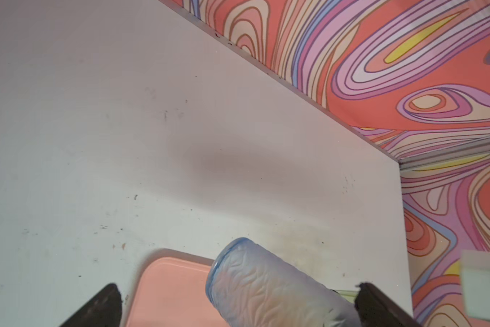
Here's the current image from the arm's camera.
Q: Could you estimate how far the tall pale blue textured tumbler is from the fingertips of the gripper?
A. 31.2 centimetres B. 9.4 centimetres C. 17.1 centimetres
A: B.
